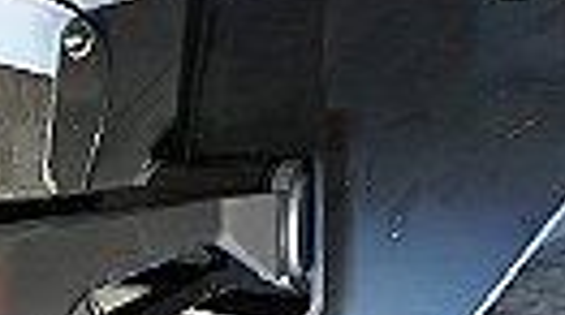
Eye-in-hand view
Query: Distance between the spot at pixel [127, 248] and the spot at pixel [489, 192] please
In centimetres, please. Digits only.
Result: 33.1
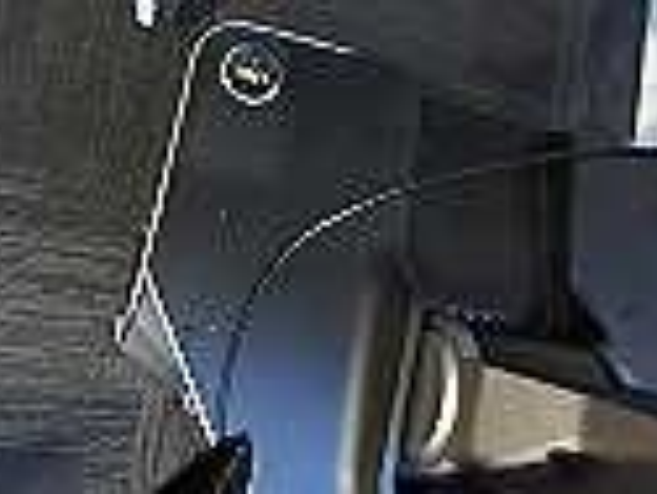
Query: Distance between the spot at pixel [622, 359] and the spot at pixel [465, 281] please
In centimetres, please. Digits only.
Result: 19.5
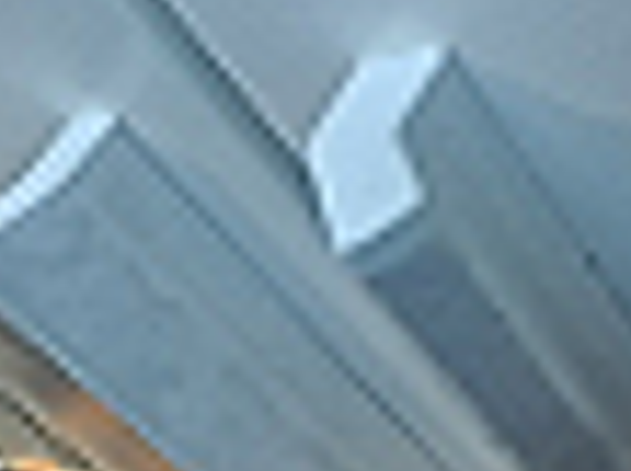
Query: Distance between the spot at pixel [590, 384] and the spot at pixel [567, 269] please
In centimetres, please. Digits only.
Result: 1.4
